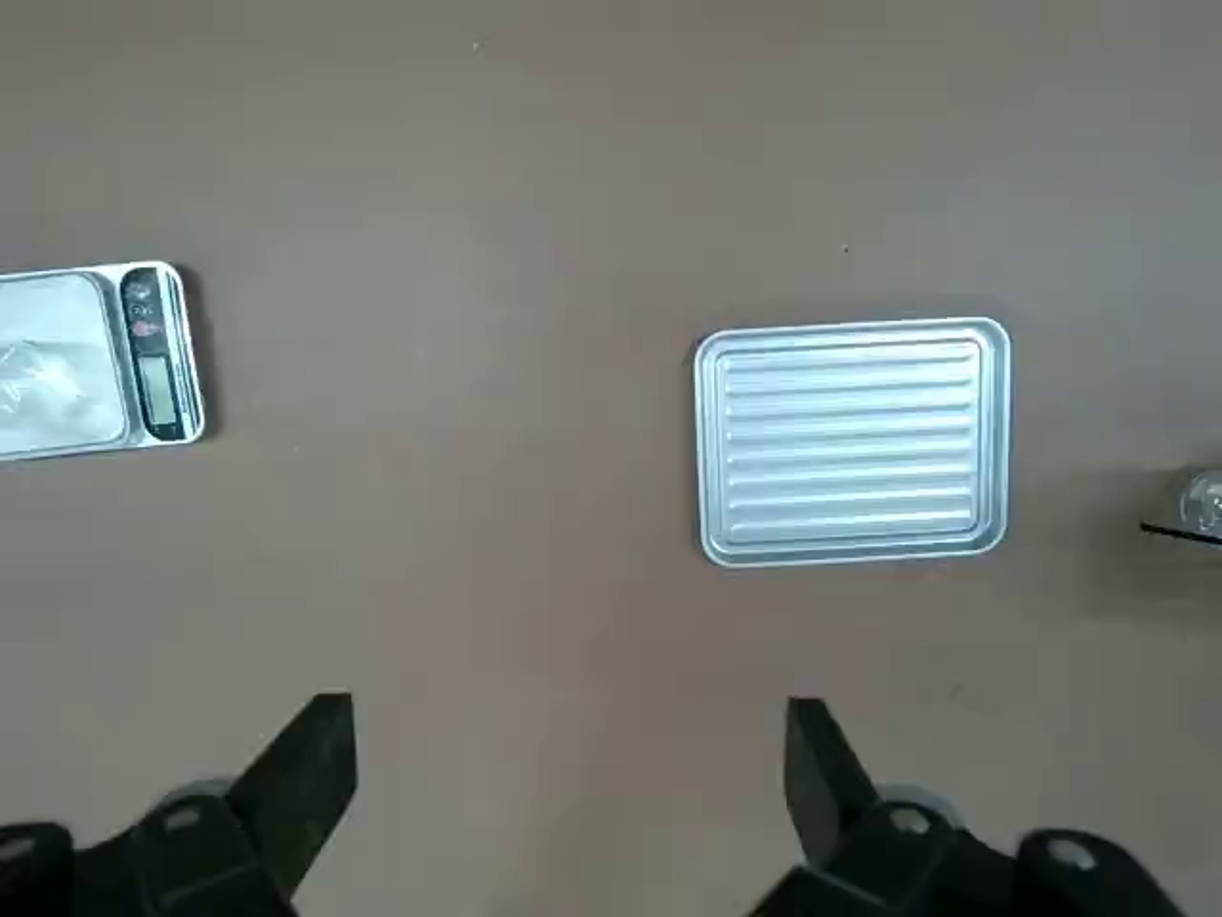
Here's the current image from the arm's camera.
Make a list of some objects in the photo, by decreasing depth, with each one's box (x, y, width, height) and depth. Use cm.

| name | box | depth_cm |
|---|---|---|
| silver metal tray | [695, 317, 315, 250] | 62.0 |
| silver digital scale | [0, 262, 204, 198] | 59.8 |

